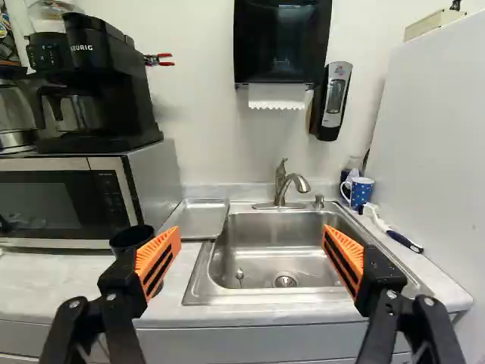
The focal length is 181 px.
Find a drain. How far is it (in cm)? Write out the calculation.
Pixel: (284, 281)
Edges: (275, 280), (296, 280)
Apparent size = 296 - 275 = 21 px
Real size ≈ 8.5 cm
Depth = focal length · real size / apparent size = 181 · 8.5 / 21 = 73.3 cm
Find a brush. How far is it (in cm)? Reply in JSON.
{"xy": [395, 234], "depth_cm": 63.8}
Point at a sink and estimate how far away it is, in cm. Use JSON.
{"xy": [253, 258], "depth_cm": 84.3}
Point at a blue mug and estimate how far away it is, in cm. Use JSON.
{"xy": [358, 193], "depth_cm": 80.4}
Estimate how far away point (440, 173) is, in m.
0.520
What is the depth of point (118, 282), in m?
0.106
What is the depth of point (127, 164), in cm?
48.6
